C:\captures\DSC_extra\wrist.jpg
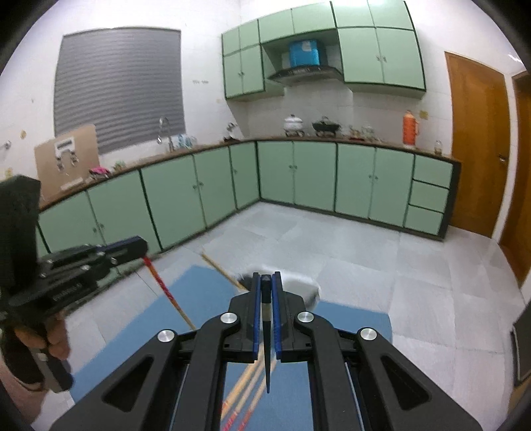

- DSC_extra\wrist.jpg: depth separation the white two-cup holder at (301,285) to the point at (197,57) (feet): 4.4
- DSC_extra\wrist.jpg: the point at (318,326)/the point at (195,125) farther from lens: point at (195,125)
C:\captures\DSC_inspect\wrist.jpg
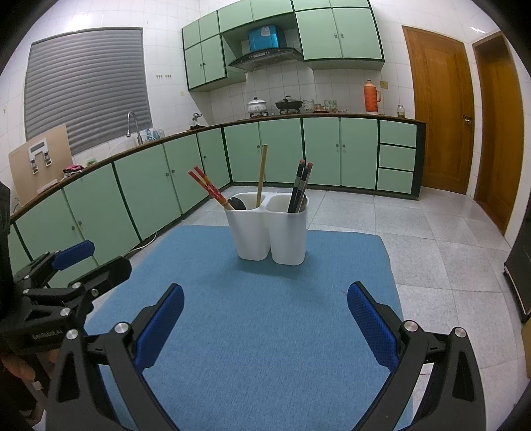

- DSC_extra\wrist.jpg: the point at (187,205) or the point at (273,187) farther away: point at (273,187)
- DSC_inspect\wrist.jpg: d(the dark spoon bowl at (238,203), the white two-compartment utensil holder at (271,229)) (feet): 0.3
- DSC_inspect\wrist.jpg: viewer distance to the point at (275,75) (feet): 6.6
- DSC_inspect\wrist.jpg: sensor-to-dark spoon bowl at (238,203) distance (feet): 1.3
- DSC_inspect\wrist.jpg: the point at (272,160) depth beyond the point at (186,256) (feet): 5.4
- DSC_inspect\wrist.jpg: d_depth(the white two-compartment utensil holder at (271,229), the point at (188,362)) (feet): 0.4
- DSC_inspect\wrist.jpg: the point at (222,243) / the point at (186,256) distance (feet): 0.3
